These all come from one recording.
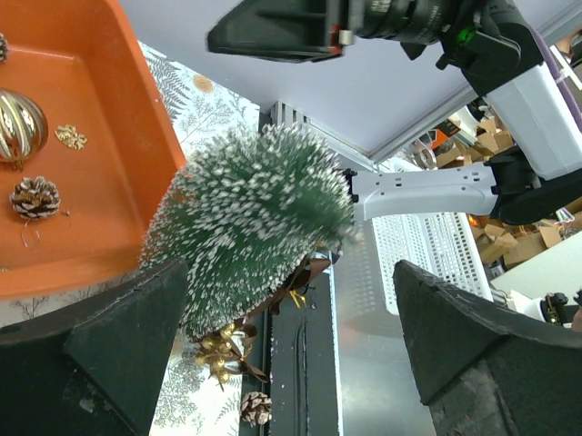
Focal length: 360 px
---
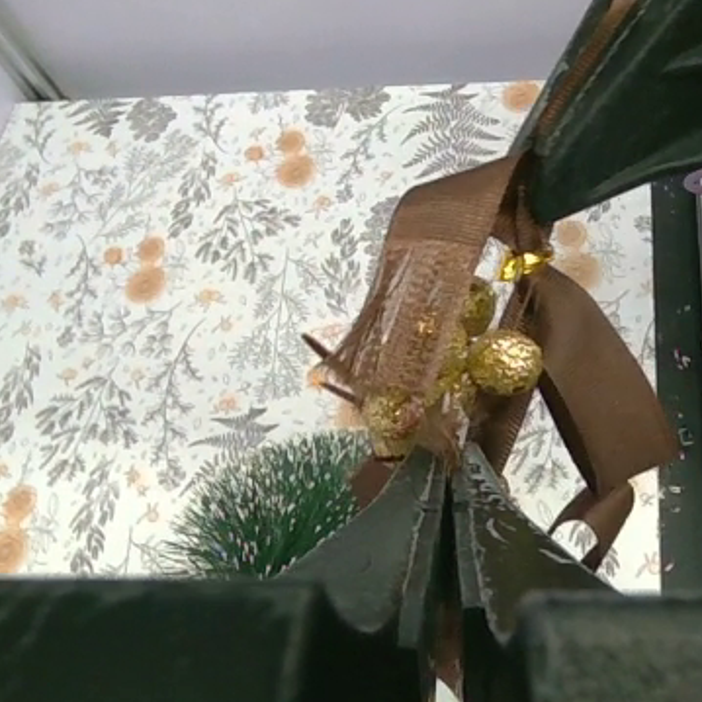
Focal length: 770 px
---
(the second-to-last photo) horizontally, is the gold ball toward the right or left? left
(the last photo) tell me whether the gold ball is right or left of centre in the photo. right
